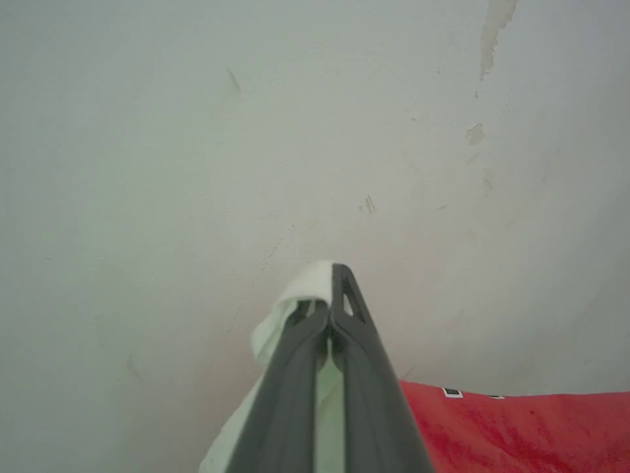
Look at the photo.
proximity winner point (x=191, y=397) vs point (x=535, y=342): point (x=191, y=397)
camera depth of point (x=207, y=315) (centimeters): 25
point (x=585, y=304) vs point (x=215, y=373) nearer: point (x=215, y=373)
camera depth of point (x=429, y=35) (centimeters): 21
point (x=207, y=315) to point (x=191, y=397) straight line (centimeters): 8
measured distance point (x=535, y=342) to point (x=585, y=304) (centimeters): 8
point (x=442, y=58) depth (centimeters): 22
